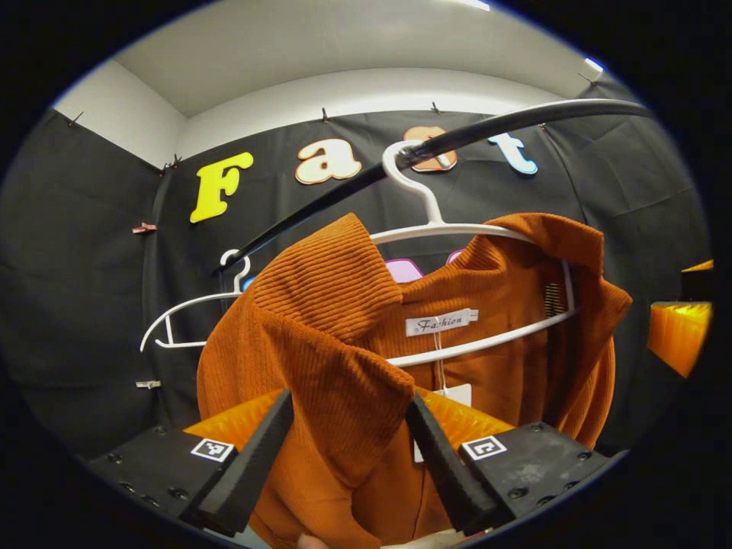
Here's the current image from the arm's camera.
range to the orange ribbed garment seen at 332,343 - 4.8 inches
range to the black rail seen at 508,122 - 4.9 inches
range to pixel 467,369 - 6.8 inches
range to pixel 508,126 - 5.1 inches
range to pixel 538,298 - 7.3 inches
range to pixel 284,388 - 4.6 inches
